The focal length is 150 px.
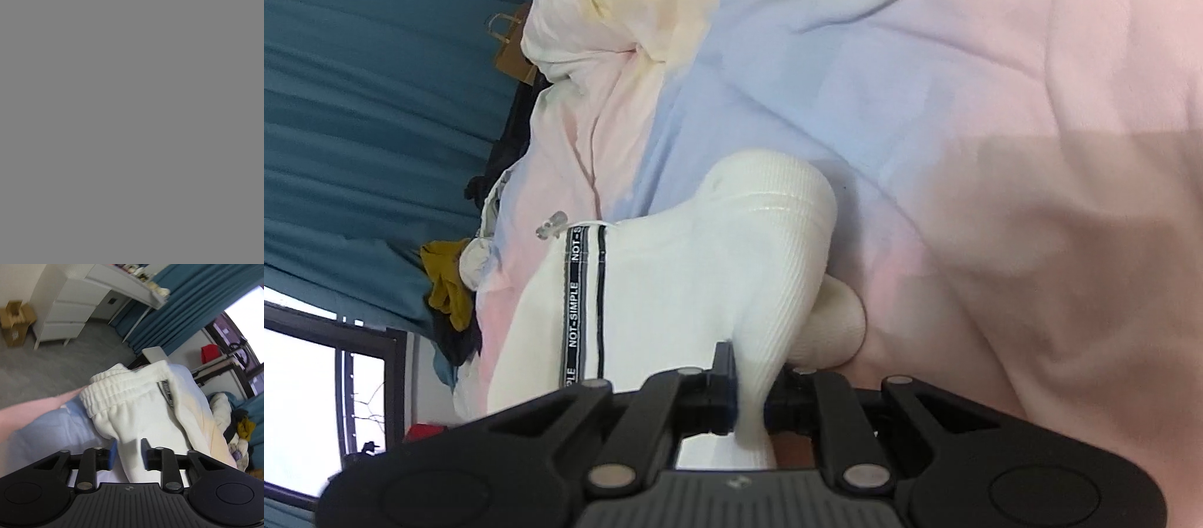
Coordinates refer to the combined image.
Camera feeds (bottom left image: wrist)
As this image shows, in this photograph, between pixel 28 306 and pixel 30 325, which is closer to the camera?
pixel 28 306

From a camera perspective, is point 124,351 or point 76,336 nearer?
point 76,336

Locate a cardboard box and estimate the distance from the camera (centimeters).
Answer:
(15, 323), 71.6 centimeters

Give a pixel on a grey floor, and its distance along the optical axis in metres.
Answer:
[26, 365], 0.894 metres

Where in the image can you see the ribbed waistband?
(107, 394)

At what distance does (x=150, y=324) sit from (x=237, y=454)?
5.726ft

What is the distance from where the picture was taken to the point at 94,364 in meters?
1.367

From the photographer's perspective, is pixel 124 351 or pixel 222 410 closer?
pixel 222 410

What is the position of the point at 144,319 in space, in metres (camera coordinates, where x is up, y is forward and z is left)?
(0.973, 1.758, -0.164)

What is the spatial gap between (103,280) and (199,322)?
3.804 feet

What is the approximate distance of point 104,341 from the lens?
1.677 metres

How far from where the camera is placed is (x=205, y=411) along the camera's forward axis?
0.653m

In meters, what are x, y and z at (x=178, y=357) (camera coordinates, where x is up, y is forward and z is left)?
(0.493, 1.799, -0.581)

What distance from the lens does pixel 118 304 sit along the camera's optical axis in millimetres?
1700

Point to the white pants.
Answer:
(133, 410)

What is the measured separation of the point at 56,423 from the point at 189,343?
1.812m

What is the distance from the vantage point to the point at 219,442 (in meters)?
0.638

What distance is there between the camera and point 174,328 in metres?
1.625

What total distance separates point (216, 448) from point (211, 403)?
2.696ft

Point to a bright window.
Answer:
[258,306]

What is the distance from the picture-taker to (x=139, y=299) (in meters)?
1.189

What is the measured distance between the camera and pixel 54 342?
46.20 inches
